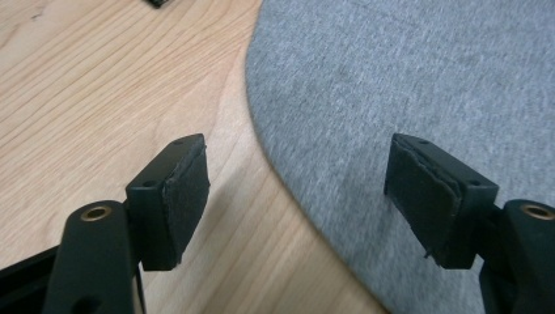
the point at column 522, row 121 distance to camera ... 13.0 cm
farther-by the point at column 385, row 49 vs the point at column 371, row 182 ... 3.3 cm
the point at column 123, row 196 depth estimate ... 11.1 cm
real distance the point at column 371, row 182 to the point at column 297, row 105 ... 4.7 cm
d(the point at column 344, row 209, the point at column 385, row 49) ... 9.1 cm
